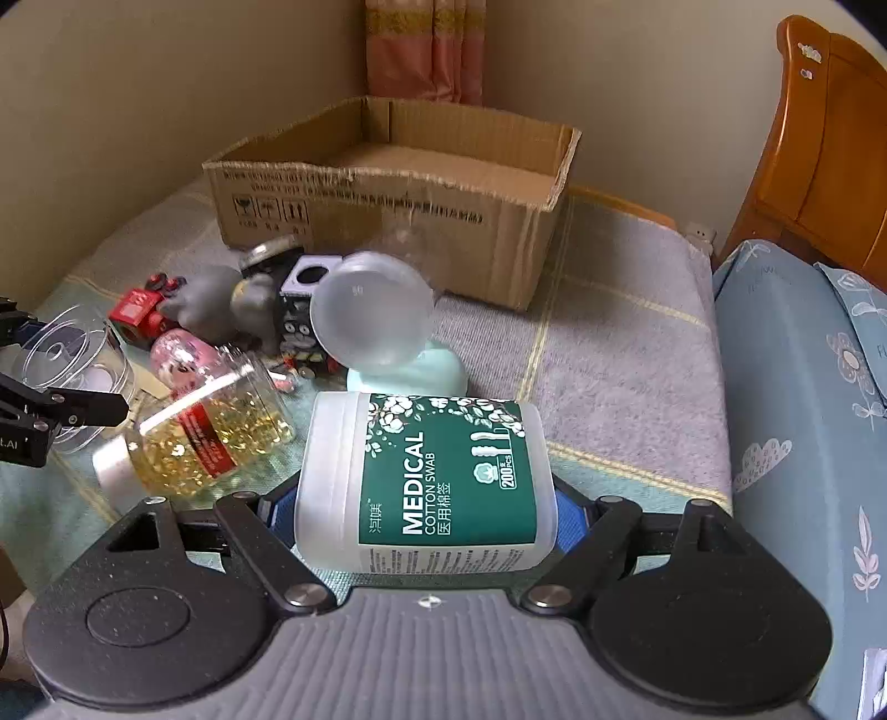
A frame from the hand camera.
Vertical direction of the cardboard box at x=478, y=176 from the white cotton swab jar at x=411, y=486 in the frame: up
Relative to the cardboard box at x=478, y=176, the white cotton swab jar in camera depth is closer.
